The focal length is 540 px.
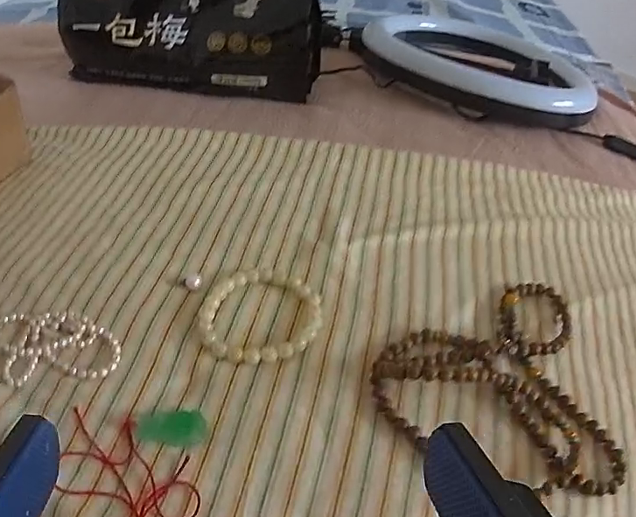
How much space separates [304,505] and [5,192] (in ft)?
0.917

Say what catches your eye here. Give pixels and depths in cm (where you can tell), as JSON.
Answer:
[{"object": "ring light", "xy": [480, 70]}, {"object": "red cord", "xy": [131, 499]}, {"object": "cream bead bracelet", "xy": [260, 319]}, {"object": "brown bead necklace", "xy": [504, 380]}, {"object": "black snack bag", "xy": [193, 13], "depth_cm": 41.0}, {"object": "white pearl necklace", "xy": [53, 345]}]

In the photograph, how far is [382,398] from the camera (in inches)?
8.95

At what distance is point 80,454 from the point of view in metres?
0.194

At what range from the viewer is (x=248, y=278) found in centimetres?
27.5

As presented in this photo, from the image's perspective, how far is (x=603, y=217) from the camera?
1.138 feet

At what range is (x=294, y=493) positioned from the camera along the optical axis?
0.196 metres

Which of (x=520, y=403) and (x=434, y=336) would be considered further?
(x=434, y=336)

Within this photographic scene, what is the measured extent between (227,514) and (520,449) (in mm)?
128

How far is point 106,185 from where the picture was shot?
330 millimetres

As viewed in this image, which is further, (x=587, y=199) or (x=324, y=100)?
(x=324, y=100)

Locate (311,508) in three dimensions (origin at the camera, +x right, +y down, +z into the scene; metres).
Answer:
(0.000, 0.096, 0.192)

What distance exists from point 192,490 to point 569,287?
9.13 inches

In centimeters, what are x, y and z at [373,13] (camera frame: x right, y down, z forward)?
(9.0, -35.1, 71.9)

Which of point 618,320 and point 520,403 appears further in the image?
point 618,320

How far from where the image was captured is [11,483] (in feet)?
0.258

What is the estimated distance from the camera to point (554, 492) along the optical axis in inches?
7.90

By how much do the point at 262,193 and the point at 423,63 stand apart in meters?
0.214
